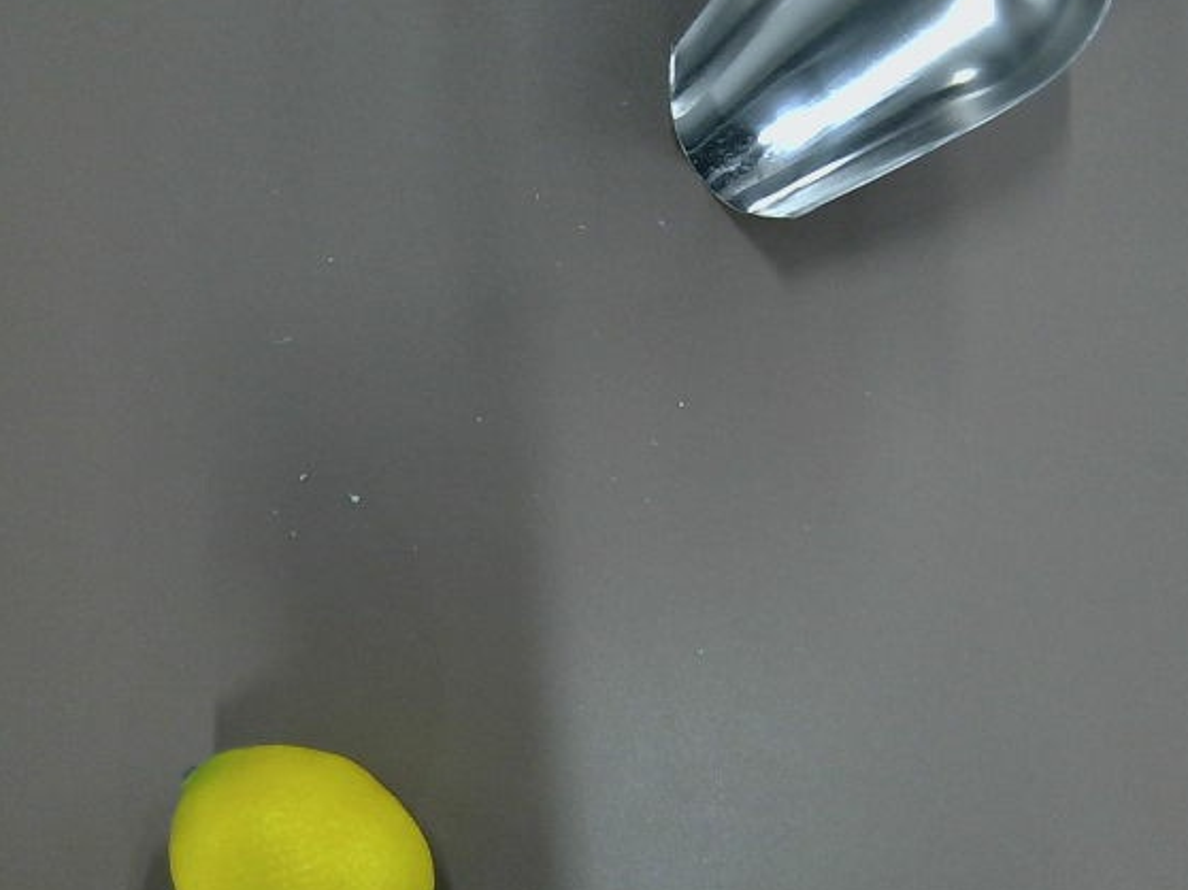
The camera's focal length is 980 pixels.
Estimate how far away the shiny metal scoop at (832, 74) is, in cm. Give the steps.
Real size ≈ 12.1 cm
Edge pixels: (671, 74), (1059, 74)
Size in pixels = 1059 - 671 = 388 px
Depth = focal length * real size / size in pixels = 980 * 12.1 / 388 = 30.6 cm
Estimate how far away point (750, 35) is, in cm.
31.4
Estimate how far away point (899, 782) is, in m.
0.34
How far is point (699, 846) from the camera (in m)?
0.34
